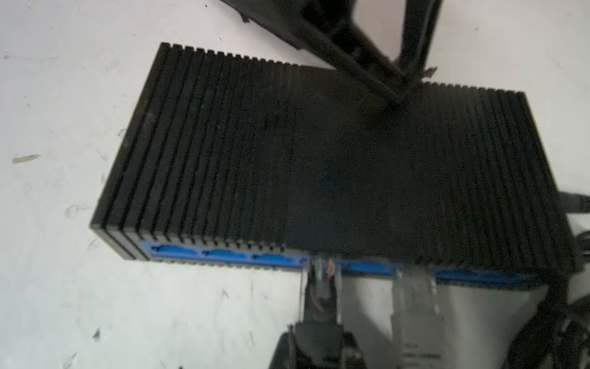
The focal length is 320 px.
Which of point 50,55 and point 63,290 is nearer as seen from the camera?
point 63,290

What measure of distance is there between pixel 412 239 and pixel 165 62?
0.332 ft

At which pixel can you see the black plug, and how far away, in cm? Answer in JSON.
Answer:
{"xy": [319, 304], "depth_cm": 9.2}

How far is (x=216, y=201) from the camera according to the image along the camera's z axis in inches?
3.78

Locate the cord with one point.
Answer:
(557, 329)

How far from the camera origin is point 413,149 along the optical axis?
0.356 feet

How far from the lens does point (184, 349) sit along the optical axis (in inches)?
4.04

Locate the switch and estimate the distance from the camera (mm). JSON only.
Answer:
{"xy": [332, 170], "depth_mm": 104}

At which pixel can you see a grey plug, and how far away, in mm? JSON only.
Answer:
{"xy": [414, 294], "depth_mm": 94}

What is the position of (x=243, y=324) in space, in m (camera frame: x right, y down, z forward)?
(-0.016, 0.041, 0.106)

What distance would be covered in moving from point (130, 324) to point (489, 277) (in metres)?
0.112

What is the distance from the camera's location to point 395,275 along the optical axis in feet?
0.326

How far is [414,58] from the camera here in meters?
0.105

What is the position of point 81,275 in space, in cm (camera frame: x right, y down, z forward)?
(-6.7, 2.6, 11.0)

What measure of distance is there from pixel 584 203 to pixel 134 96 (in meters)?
0.188

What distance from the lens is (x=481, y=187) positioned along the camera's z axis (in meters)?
0.103

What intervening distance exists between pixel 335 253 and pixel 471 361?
6.0 centimetres

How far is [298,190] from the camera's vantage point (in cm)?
10.0

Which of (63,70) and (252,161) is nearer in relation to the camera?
(252,161)

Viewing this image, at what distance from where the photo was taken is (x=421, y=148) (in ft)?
0.358

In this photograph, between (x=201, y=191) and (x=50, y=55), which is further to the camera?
(x=50, y=55)
